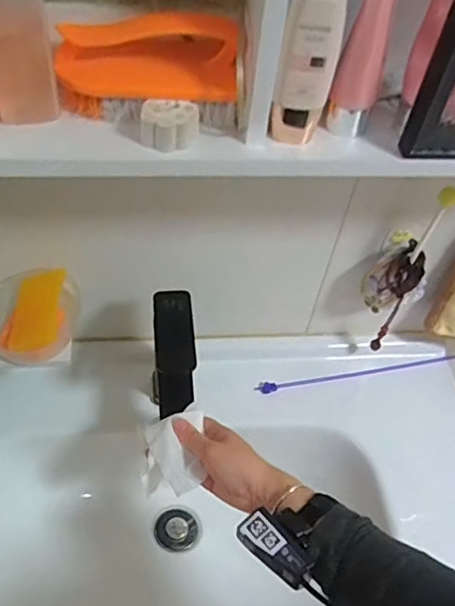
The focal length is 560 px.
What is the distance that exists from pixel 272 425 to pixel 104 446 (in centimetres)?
23.5

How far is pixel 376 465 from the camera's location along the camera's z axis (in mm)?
709

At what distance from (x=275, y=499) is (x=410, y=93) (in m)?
0.356

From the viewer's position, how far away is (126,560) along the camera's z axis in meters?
0.723

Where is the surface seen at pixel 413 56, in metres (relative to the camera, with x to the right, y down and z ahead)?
(0.140, -0.183, 0.458)

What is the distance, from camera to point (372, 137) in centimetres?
47.2

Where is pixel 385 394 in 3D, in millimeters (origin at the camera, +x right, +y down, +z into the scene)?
(216, 126, 763)

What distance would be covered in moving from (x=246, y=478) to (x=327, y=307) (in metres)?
0.306

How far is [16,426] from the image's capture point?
726 mm

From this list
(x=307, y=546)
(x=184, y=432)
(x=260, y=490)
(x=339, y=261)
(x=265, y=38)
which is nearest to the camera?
(x=265, y=38)

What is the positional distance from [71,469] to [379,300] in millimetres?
464

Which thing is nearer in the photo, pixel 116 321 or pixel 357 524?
pixel 357 524

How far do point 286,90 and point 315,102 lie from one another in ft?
0.083

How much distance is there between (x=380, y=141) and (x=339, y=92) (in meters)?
0.051

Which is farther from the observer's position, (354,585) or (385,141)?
(385,141)

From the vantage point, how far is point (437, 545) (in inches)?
25.42

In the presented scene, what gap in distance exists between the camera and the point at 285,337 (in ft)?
2.587

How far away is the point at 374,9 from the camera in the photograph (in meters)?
0.405

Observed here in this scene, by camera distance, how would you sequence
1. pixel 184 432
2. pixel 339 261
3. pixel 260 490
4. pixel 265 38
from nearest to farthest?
pixel 265 38
pixel 260 490
pixel 184 432
pixel 339 261

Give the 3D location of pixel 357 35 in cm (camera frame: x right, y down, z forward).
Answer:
(9.0, -18.3, 42.3)

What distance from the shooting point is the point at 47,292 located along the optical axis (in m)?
0.625

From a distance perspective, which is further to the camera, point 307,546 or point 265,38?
point 307,546

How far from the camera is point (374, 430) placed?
0.732m
